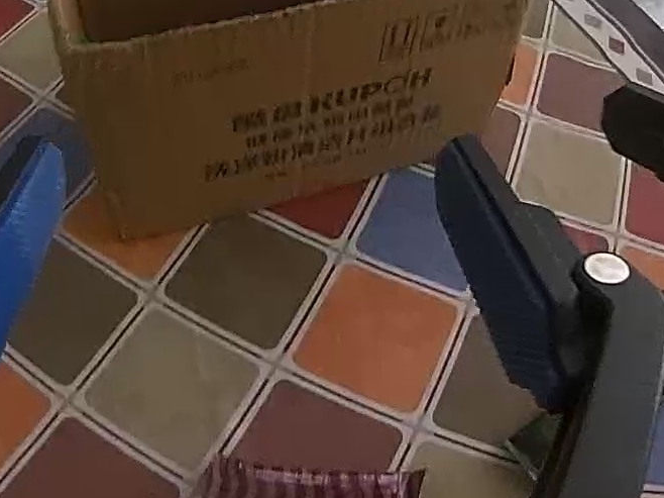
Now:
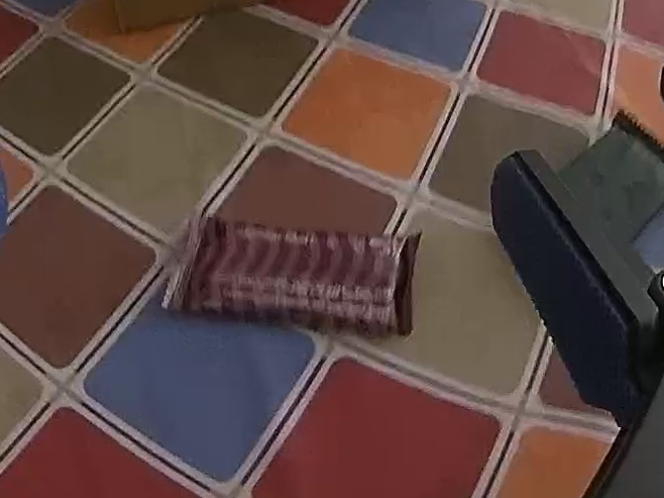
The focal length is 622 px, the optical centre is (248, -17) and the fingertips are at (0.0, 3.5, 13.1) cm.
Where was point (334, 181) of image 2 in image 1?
[343, 414]
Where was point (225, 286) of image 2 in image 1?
out of view
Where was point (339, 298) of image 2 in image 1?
out of view
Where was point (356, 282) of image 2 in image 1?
out of view
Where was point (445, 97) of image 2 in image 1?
[451, 320]
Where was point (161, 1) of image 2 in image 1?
[165, 218]
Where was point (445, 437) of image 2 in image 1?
out of view
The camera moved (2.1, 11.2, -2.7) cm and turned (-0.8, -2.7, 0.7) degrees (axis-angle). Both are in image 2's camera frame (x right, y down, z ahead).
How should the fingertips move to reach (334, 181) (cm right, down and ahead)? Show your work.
Same point in image 1: (343, 414)
Lens distortion: too large to triangulate
Depth by eye ~ 26.5 cm
Right of the camera ~ 3.8 cm
Down from the camera ~ 8.8 cm
From the fingertips = (right, down, depth) - fingertips = (3.8, 8.8, 26.5) - (0.0, 3.5, 13.1) = (3.8, 5.3, 13.4) cm
Between the fingers? no
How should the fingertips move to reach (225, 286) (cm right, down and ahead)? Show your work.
Same point in image 1: out of view, so can't triangulate
Depth by eye ~ 22.0 cm
Right of the camera ~ -0.9 cm
Down from the camera ~ 11.7 cm
From the fingertips = (right, down, depth) - fingertips = (-0.9, 11.7, 22.0) - (0.0, 3.5, 13.1) = (-0.9, 8.2, 8.9) cm
Between the fingers? no
